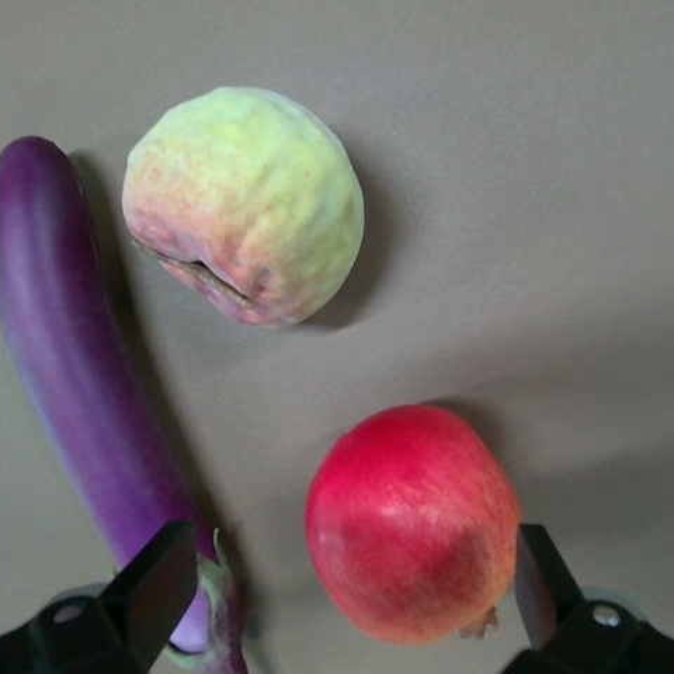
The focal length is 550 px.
Where is the purple eggplant near column 45, row 274 relative to my fingertips, in my own frame, in metres? Use signs: + is right and up and forward. -> -0.122, 0.079, 0.052
Where is the red fruit near column 413, row 516 relative to my fingertips, in my own frame, in metres? Positive means right and up and forward. -> 0.016, 0.009, -0.005
